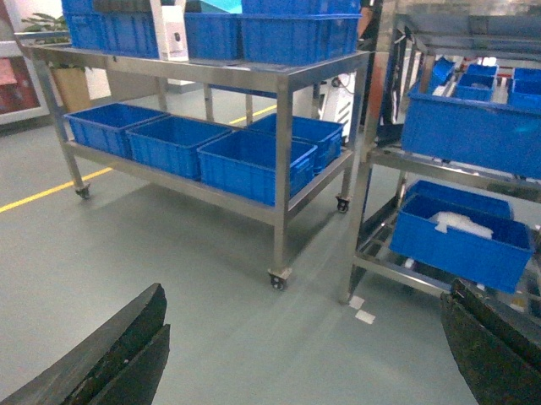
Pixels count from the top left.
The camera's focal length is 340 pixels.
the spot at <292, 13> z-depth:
1.23 meters
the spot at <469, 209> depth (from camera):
1.39 meters
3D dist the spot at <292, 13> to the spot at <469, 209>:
1.03 meters
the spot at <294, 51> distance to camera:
1.28 meters
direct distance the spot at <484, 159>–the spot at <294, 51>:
0.76 meters
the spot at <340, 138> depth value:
1.72 meters
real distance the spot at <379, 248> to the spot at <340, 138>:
0.61 meters
